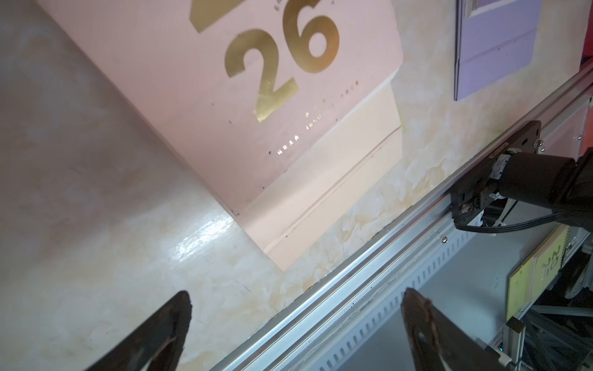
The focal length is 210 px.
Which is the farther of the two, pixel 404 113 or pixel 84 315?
pixel 404 113

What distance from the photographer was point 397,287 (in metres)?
0.280

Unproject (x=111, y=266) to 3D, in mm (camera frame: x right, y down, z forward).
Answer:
(-121, 53, 138)

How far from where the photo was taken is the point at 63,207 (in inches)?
4.74

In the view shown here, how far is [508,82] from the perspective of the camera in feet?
0.896

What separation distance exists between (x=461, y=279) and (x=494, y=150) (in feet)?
0.679

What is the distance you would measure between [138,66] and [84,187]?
0.084m

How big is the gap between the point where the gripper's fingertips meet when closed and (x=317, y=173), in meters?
0.083

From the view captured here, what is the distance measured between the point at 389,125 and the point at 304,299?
0.178m

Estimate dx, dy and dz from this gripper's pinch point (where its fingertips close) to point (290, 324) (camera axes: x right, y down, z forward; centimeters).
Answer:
(-0.3, 8.9, 12.2)

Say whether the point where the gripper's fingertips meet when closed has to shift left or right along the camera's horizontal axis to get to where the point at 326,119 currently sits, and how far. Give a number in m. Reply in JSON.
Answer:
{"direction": "right", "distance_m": 0.021}

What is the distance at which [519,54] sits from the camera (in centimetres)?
26.0

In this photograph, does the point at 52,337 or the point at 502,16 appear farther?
the point at 502,16

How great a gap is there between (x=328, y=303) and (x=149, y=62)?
0.827ft

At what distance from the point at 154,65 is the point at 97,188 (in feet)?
0.280

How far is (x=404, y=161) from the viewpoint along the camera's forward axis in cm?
22.7

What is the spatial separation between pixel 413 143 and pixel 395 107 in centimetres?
7.9

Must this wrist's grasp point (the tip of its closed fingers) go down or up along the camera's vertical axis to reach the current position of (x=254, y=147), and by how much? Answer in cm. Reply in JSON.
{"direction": "up", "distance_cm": 6.8}

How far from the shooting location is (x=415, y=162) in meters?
0.235

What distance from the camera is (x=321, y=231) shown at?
178 millimetres

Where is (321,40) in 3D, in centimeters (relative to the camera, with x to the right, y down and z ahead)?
(1.6, -7.3, 11.4)

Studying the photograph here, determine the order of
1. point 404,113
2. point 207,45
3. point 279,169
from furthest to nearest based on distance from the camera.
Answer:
1. point 404,113
2. point 279,169
3. point 207,45

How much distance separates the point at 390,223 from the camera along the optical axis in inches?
9.62

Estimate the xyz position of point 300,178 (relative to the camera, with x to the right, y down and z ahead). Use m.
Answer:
(0.006, -0.002, 0.149)

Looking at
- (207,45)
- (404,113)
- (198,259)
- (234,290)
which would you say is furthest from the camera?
(404,113)

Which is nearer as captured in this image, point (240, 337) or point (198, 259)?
point (198, 259)

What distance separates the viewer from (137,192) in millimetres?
133
